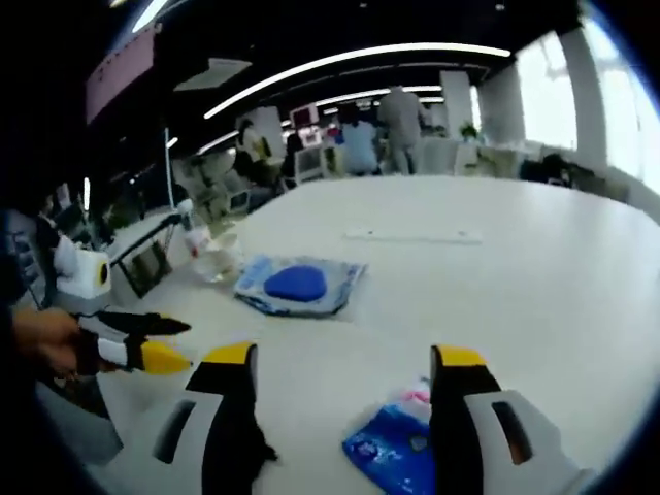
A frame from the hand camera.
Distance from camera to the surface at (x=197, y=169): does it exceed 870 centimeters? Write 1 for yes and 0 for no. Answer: 0
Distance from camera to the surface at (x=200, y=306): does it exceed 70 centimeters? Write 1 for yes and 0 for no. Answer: 0
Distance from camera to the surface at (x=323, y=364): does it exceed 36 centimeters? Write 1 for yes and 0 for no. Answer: 0
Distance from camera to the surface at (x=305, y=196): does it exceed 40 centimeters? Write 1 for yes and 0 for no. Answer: 1
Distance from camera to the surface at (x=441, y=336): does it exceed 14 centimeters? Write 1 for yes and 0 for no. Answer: 1
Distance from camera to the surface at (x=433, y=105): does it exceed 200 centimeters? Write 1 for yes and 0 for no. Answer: 1
